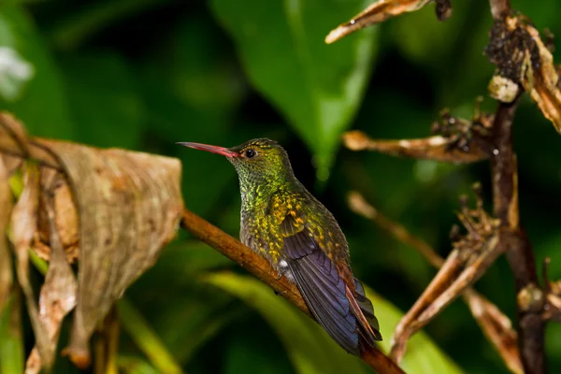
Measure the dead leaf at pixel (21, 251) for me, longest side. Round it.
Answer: 6 cm
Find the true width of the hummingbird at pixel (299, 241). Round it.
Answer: 3 cm
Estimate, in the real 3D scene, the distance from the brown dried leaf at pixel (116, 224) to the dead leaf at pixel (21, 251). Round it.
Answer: 3 cm
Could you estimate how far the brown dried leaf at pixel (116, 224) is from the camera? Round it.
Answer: 34 cm
